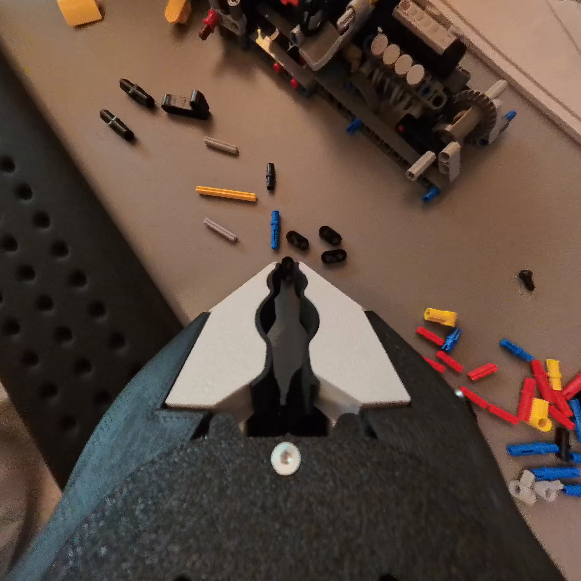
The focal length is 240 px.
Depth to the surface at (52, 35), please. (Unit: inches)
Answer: 7.0 in
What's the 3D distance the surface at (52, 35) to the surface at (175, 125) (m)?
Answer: 0.119 m
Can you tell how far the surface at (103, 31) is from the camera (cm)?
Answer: 17.5 cm
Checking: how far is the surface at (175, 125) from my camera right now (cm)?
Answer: 16.7 cm
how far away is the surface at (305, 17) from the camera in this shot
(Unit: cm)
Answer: 13.1 cm
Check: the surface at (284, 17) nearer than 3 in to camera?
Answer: no
